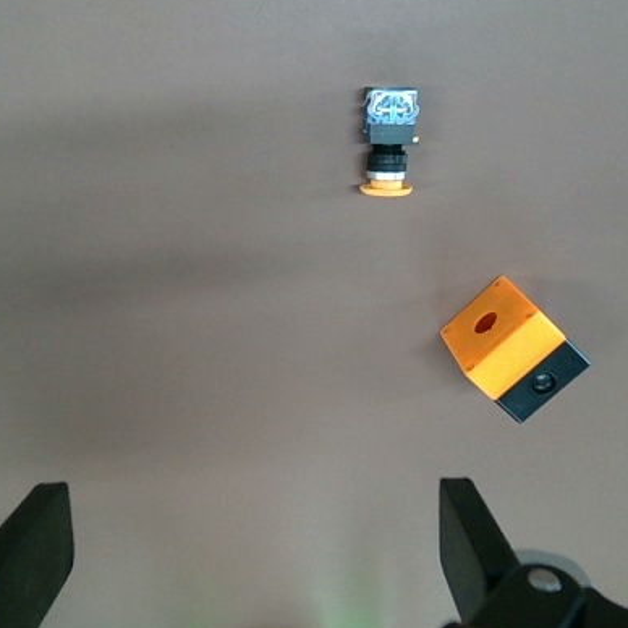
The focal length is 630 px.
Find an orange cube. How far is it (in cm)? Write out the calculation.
Position in the image: (512, 345)
Opposite edges: (468, 305), (551, 395)
Apparent span = √((551 - 468)² + (395 - 305)²) = 122 px
Actual span ≈ 9.4 cm
Distance from the camera = focal length × actual span / apparent span = 630 × 9.4 / 122 = 48.5 cm
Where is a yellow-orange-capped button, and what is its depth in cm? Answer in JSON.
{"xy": [389, 140], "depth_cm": 44.3}
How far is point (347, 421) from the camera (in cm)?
55.1
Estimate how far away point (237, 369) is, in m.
0.528
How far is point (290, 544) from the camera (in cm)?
59.4
